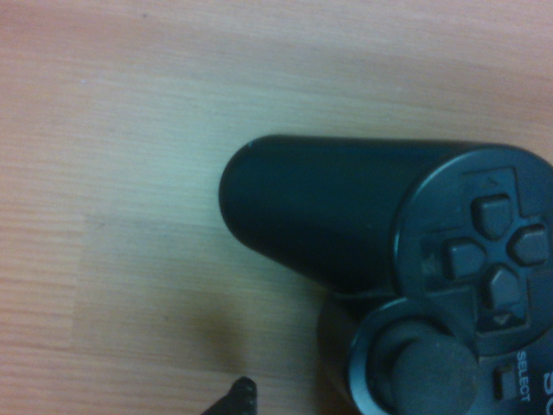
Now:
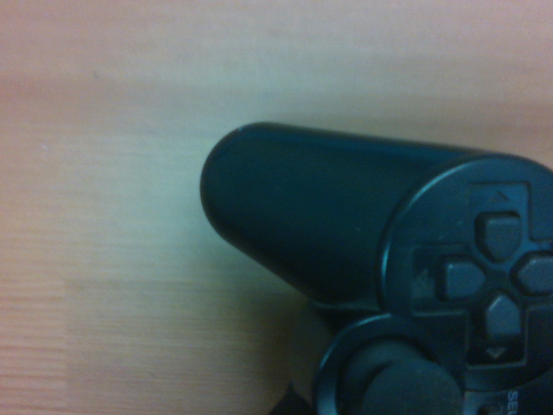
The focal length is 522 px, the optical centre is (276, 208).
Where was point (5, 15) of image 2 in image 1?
out of view
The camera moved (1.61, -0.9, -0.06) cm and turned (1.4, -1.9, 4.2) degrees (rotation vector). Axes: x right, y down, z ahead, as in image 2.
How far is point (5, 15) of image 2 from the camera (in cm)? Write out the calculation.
In image 1: out of view, so can't triangulate
Depth by eye ≈ 12.8 cm
